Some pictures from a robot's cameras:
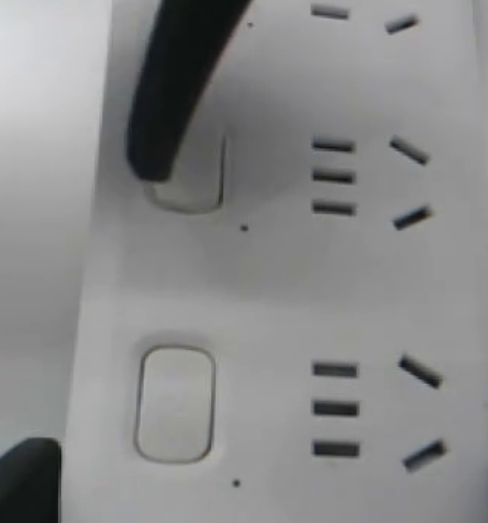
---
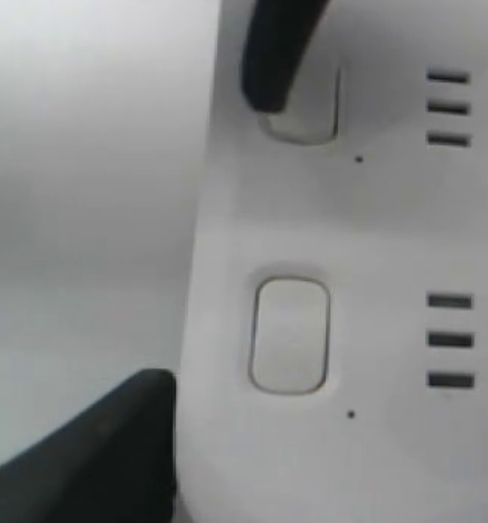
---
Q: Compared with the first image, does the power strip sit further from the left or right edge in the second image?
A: Left.
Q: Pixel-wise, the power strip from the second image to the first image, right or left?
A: Left.
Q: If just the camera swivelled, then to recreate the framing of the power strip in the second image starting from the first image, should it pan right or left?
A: Left.
